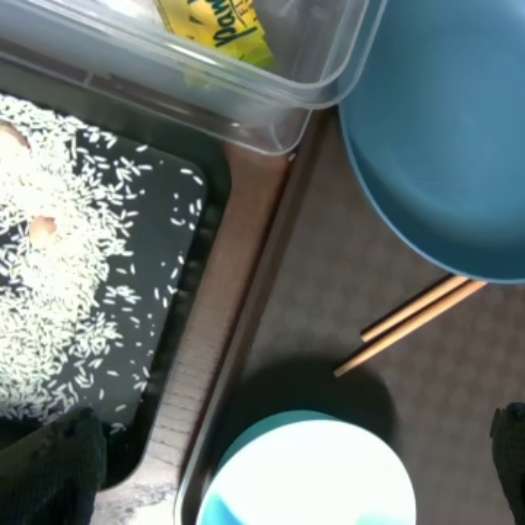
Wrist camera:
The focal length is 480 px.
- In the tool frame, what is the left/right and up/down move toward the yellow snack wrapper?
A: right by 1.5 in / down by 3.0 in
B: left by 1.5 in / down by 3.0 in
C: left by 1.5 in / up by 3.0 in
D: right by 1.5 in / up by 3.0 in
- C
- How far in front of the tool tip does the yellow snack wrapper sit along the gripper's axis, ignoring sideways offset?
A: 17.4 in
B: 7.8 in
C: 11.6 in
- B
